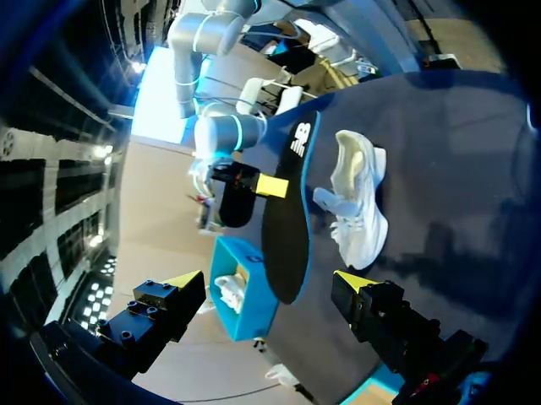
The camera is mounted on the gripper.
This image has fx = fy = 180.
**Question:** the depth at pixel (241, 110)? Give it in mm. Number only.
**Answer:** 1510

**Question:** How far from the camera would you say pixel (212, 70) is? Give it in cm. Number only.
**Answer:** 177.9

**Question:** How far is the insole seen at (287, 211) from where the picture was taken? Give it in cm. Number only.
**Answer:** 21.0

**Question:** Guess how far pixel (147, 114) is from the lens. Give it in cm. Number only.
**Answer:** 139.2

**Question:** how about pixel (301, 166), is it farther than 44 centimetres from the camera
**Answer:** No

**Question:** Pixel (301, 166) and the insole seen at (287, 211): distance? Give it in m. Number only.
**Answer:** 0.055

